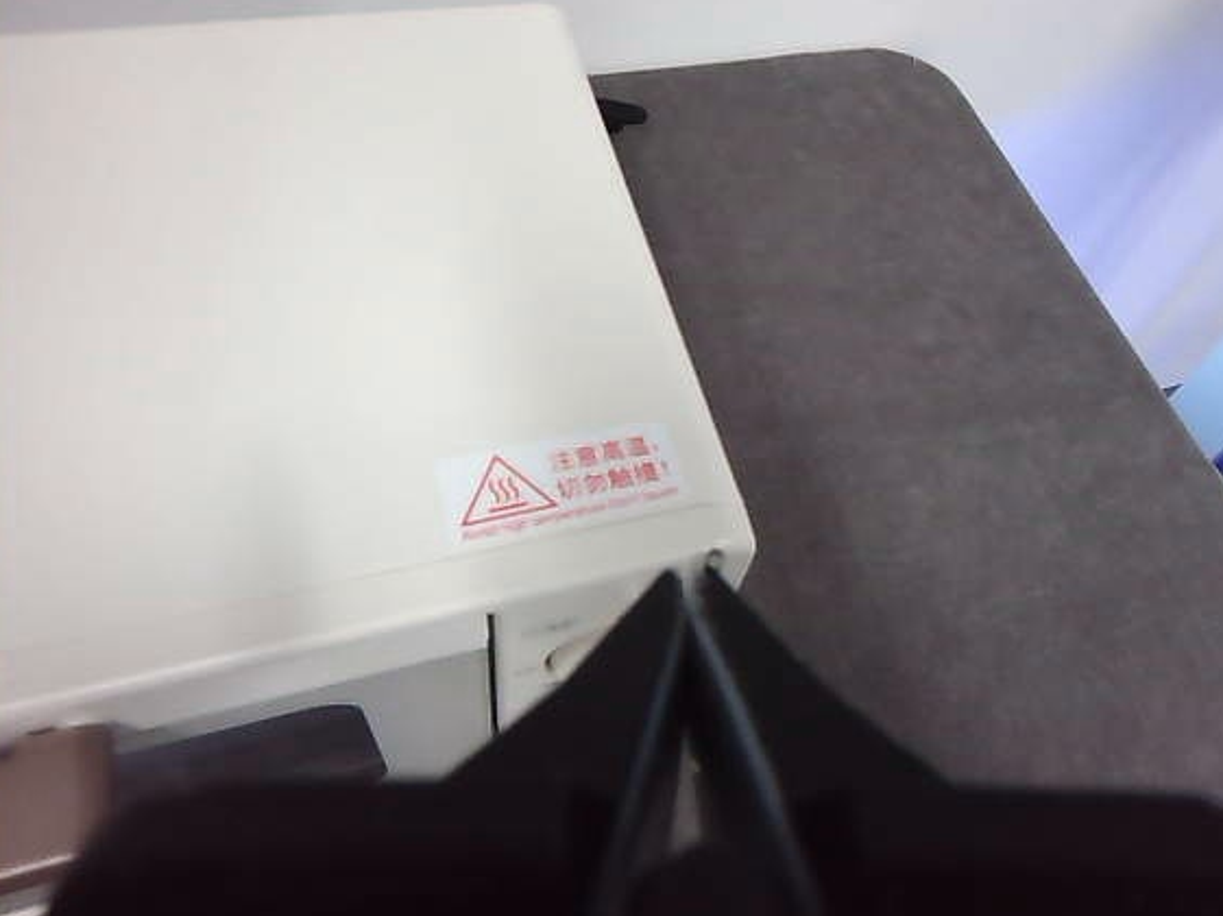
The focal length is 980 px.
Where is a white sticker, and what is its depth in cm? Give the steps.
Location: (602, 476)
Edge pixels: (446, 506), (677, 460)
Size in the image = √((677 - 446)² + (506 - 460)²) = 236 px
Real size ≈ 5.6 cm
Distance from the camera = focal length × real size / size in the image = 980 × 5.6 / 236 = 23.3 cm
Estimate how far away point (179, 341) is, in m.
0.240
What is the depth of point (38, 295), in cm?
24.2
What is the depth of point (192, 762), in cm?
23.7
